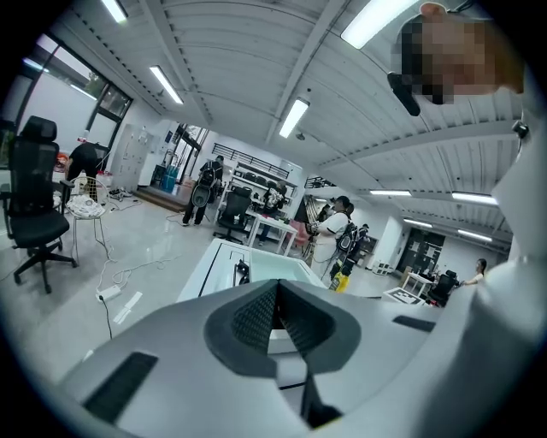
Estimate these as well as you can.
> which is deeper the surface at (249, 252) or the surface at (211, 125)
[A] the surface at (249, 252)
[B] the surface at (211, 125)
B
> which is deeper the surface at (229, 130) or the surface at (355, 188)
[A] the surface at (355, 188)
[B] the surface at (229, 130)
A
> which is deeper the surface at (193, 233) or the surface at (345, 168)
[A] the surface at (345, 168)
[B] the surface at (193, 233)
A
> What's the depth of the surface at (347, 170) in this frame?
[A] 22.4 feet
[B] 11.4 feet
B
